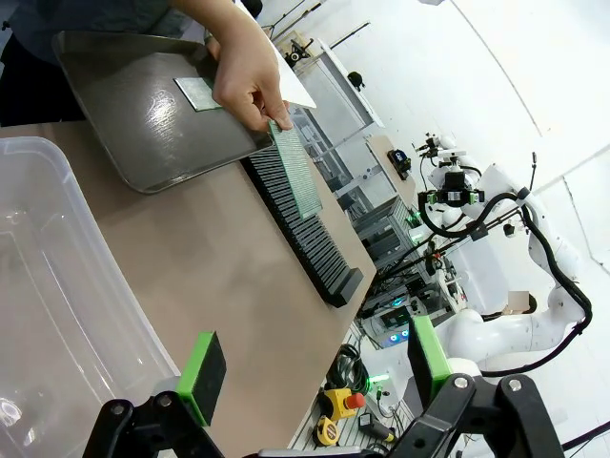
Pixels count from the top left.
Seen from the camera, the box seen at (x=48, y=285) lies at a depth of 11.8 inches.
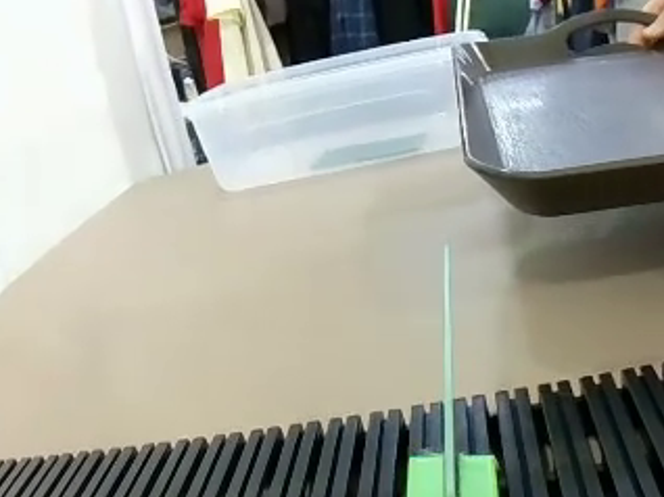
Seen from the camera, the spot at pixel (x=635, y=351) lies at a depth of 11.9 inches.
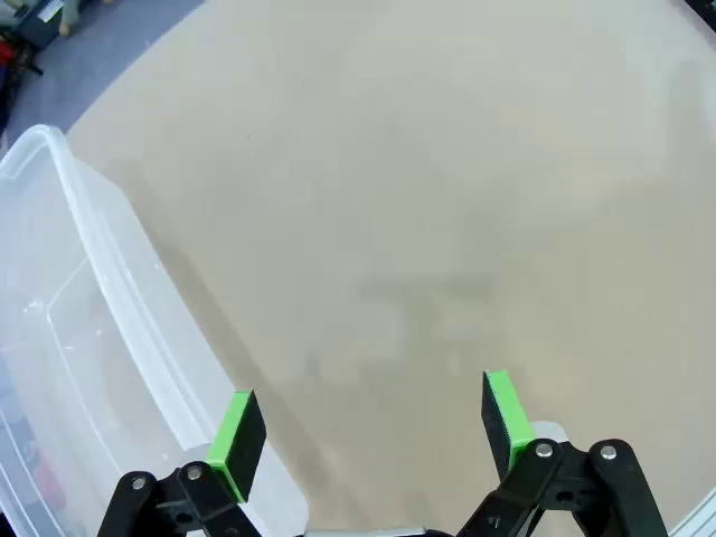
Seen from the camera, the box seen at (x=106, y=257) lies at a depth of 7.0 inches.
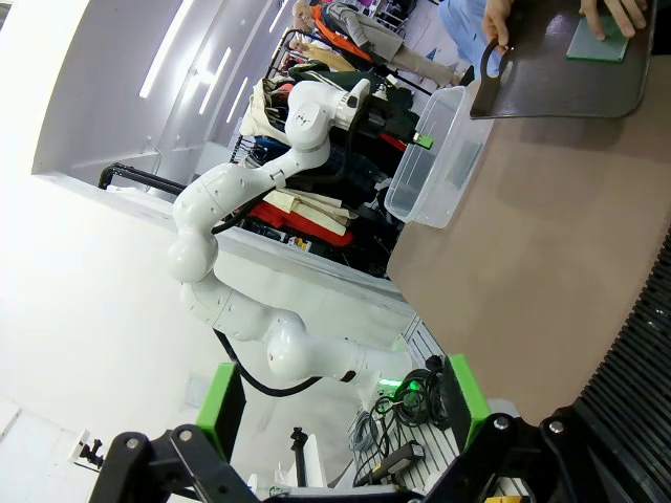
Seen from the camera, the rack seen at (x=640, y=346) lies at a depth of 11.5 inches.
